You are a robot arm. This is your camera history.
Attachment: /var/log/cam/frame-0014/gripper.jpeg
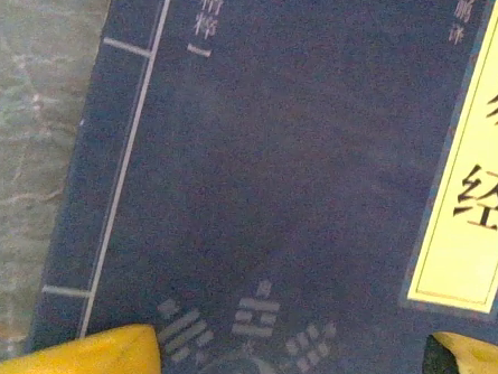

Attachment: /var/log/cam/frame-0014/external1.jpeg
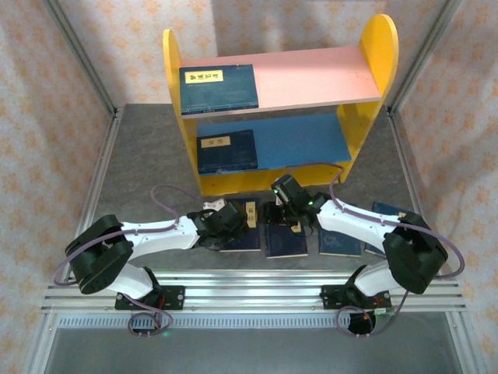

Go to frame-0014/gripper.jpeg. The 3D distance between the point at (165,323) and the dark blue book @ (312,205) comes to 4.2cm.
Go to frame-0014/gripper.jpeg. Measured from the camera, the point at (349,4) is 9.8cm away.
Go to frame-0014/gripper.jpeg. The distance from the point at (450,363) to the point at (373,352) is 4.0cm.
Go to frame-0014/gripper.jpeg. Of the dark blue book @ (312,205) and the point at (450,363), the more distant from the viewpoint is the dark blue book @ (312,205).
